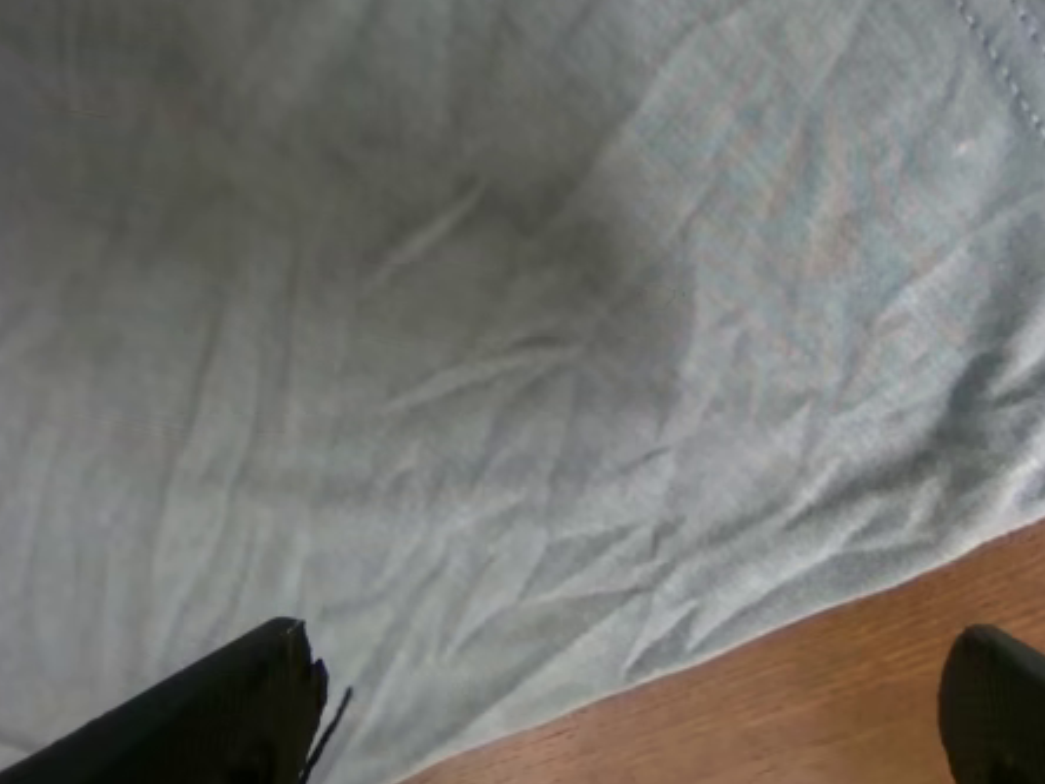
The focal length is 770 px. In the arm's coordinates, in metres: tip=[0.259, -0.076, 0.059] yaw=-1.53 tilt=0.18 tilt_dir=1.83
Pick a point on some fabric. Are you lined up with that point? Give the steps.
Fabric: at (511, 314)
Spot straight below the gripper: (690, 406)
Error right in the picture: about -0.035 m
Error up in the picture: about 0.016 m
Picture right, in the arm's axes = (cos(yaw), sin(yaw)) = (cos(-1.53), sin(-1.53)) = (0.041, -0.999)
Picture up, in the arm's axes = (-sin(yaw), cos(yaw)) = (0.999, 0.041)
Move = error right * picture right + error up * picture up = -0.035 * (0.041, -0.999) + 0.016 * (0.999, 0.041) = (0.015, 0.036) m
New position = tip + move = (0.259, -0.076) + (0.015, 0.036) = (0.274, -0.040) m
Distance to move = sqrt(0.015^2 + 0.036^2) = 0.039 m
Lined up (within 0.02 m)? 0.039 >= 0.02, so no
